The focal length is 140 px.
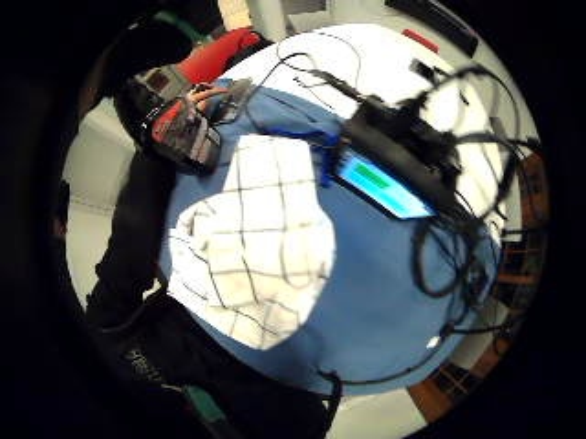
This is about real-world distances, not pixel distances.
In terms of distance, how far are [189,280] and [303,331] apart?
0.655 ft

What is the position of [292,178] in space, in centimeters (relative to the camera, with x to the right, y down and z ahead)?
(-0.7, -4.1, 16.9)

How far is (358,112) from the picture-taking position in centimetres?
9.4

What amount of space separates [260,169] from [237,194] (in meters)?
0.047

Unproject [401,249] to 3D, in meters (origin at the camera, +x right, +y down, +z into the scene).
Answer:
(0.157, 0.058, 0.171)

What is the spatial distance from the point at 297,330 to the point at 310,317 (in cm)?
3.1

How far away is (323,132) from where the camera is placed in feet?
0.626

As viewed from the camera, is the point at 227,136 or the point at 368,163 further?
the point at 227,136

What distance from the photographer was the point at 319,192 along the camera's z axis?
0.650ft

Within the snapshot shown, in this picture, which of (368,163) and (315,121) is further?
(315,121)

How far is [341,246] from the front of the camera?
183mm

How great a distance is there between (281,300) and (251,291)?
4.2cm

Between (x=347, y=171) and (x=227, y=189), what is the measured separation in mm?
156

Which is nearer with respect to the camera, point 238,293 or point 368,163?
point 368,163

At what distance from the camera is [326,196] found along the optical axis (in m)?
0.196

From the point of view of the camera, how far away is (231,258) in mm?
169

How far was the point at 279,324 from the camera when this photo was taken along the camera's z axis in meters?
0.164

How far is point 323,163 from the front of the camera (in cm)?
18.9

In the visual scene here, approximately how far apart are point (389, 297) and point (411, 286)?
4.3cm

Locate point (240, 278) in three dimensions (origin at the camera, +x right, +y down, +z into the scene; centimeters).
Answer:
(-7.6, 9.1, 16.6)

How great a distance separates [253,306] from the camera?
0.557 feet
